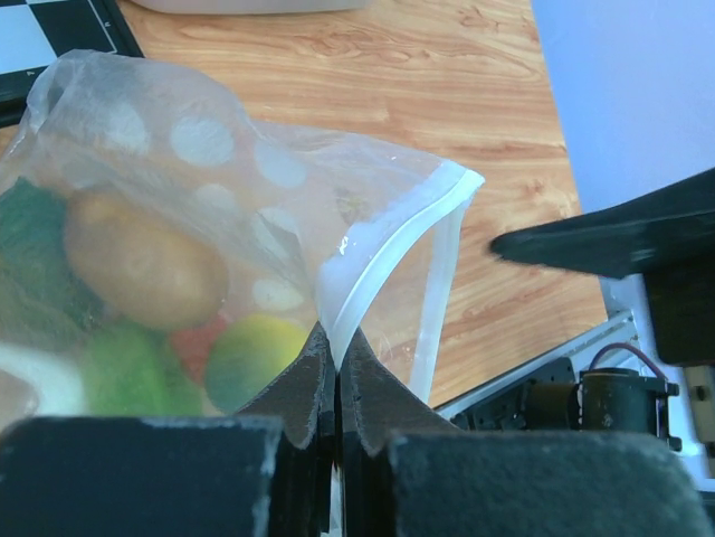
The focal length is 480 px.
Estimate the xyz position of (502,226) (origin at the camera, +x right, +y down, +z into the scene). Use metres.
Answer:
(0.172, -0.050, 0.581)

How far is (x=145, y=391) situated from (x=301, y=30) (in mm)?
347

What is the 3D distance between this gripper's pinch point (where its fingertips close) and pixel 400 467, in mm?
115

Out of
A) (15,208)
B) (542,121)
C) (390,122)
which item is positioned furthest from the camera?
(542,121)

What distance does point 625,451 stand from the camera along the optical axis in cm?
3.4

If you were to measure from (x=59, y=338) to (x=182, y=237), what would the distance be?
0.339 ft

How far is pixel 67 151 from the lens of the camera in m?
0.237

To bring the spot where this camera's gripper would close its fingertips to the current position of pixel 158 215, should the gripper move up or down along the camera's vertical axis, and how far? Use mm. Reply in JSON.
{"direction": "up", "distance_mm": 44}

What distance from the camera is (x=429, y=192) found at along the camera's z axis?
13.7cm

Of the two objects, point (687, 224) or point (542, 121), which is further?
point (542, 121)

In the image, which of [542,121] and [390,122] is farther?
[542,121]

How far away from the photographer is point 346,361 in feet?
0.351

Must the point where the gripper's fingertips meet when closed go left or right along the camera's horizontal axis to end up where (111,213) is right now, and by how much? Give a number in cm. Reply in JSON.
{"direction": "left", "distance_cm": 11.4}

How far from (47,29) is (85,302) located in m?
0.166

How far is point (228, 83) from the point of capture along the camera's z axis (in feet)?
1.275

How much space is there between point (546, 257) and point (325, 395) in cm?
11.7

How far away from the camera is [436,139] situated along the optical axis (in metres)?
0.534

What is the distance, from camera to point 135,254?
0.227m

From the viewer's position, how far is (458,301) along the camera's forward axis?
0.513m

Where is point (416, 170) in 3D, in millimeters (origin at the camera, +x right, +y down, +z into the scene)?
(18, -30, 150)

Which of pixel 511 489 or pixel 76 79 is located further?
pixel 76 79

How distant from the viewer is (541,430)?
0.519 metres

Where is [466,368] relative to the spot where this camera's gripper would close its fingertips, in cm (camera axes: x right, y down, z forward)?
(11.9, 8.5, 35.5)

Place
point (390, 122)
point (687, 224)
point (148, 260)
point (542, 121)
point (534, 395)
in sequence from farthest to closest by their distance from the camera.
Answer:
point (542, 121), point (534, 395), point (390, 122), point (148, 260), point (687, 224)

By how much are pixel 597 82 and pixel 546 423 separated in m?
0.510

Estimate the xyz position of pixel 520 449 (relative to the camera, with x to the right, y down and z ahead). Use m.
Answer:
(0.011, 0.013, 0.034)

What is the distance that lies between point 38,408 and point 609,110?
77.7 centimetres
